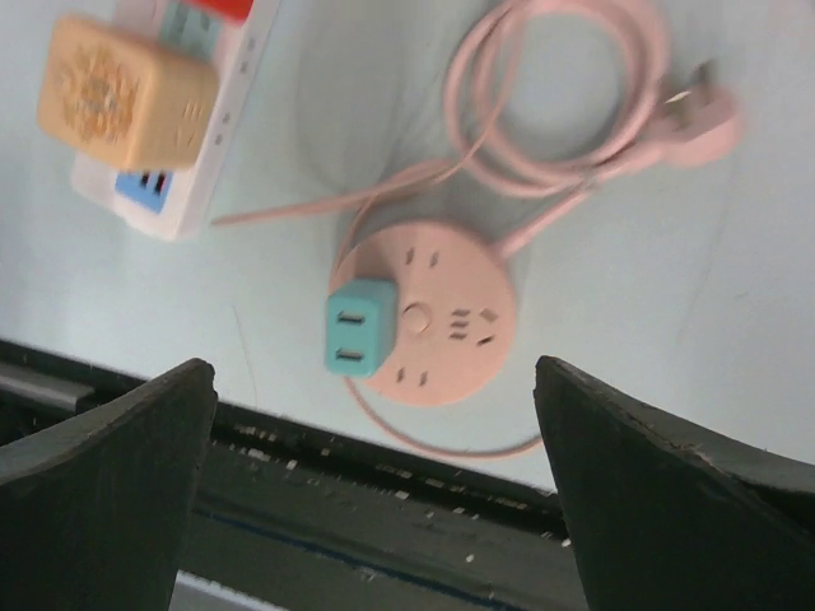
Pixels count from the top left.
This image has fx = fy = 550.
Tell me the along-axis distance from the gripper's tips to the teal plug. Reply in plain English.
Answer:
The forward offset of the teal plug from the gripper's fingertips along the tool axis is 0.078 m.
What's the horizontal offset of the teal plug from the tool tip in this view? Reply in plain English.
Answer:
The TCP must translate sideways to align with the teal plug, by 0.006 m to the left.
